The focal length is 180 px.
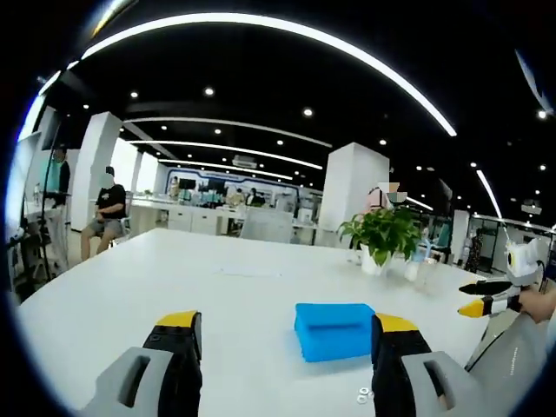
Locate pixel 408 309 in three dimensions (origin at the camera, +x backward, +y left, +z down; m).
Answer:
(-0.353, -0.301, 0.210)

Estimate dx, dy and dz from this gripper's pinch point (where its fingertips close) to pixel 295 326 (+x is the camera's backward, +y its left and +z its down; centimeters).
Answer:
(-16.4, -0.9, 11.2)

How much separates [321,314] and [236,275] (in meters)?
0.268

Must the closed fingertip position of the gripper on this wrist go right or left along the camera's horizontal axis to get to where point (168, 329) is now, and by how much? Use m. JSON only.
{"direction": "left", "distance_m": 0.068}

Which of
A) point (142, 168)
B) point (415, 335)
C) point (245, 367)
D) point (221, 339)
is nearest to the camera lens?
point (415, 335)

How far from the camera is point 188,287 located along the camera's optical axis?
1.154 feet

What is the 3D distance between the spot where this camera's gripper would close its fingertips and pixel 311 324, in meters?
0.179

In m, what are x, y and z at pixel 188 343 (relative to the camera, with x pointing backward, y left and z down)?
(-0.065, 0.047, 0.056)

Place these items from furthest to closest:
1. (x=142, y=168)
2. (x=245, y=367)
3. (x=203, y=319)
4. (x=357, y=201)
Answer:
(x=142, y=168)
(x=357, y=201)
(x=203, y=319)
(x=245, y=367)

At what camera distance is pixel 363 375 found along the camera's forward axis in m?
0.180

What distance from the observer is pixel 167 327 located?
7.2 centimetres

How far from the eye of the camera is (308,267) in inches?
23.46

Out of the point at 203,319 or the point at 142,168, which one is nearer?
the point at 203,319

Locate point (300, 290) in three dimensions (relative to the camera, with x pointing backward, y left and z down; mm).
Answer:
(-433, -29, 160)

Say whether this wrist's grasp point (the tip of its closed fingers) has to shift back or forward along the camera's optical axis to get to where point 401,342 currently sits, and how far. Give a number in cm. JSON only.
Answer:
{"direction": "back", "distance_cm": 5.4}

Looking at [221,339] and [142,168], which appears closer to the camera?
[221,339]

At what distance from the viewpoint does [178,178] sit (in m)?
4.184

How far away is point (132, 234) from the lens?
2215 mm

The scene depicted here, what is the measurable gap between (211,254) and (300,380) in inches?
19.45

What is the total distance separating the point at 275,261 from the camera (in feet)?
2.007

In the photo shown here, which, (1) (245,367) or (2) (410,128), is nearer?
(1) (245,367)

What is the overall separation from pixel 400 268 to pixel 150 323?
32.22 inches

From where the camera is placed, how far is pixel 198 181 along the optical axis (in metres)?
4.257

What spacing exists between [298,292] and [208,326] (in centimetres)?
23.0

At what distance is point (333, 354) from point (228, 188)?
458.2 cm

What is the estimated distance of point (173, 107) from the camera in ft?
8.208

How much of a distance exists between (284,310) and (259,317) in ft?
0.190
